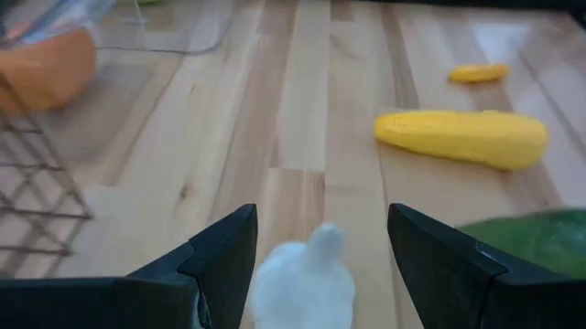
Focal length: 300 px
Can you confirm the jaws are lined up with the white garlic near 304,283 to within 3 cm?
Nope

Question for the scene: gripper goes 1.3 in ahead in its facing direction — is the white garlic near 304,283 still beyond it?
Nope

